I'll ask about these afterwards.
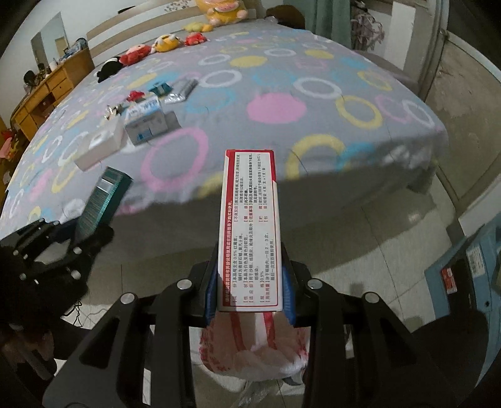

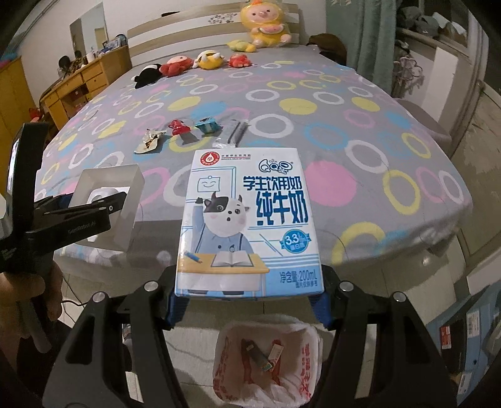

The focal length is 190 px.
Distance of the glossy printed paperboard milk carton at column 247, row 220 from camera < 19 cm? yes
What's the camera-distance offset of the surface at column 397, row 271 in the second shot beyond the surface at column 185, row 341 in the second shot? ~8.7 cm
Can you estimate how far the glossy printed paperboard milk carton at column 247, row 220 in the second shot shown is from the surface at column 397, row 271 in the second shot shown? ~84.4 cm
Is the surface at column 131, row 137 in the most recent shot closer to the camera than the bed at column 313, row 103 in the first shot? no
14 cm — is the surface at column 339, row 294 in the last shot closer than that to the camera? yes
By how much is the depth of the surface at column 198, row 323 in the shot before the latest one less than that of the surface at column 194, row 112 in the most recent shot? 42.2 cm
